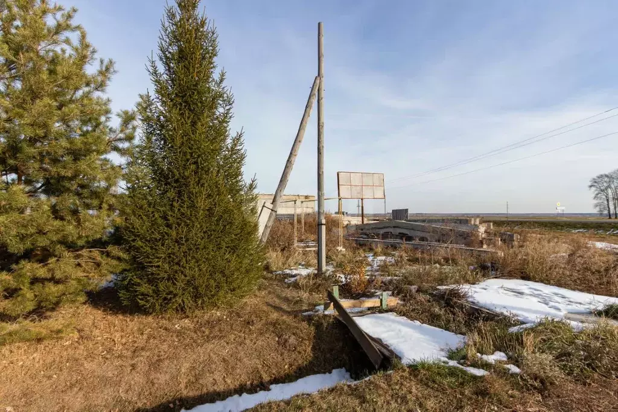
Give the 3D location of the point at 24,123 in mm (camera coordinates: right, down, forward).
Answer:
(-3439, -992, 3996)

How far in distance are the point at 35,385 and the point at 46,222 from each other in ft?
6.58

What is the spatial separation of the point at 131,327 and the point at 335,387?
12.4 feet

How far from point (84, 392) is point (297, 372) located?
263 centimetres

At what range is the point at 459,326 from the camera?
503 centimetres

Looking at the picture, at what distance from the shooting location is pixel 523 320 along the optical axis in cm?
497

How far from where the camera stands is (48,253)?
16.1 feet

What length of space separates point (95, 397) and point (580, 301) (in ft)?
25.7

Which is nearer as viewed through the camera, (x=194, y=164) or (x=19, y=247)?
(x=19, y=247)

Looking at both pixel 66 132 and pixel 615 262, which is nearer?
pixel 66 132

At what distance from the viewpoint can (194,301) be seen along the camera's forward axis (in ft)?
18.4

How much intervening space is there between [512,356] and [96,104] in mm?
6802

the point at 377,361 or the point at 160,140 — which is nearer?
the point at 377,361

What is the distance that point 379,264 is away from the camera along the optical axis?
9367 mm

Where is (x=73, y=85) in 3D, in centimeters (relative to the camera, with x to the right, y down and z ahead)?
(-344, -176, 482)

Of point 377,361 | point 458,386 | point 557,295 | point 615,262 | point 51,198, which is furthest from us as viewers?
point 615,262

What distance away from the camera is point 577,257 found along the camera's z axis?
28.9 ft

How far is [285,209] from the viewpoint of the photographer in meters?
29.9

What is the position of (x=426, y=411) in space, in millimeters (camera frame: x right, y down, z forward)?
(1036, 1808, 2904)

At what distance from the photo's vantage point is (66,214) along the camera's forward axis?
485cm

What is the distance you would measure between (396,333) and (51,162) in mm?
5480

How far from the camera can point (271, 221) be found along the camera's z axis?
910 centimetres

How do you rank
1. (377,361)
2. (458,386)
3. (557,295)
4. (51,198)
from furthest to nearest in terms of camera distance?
(557,295) → (51,198) → (377,361) → (458,386)
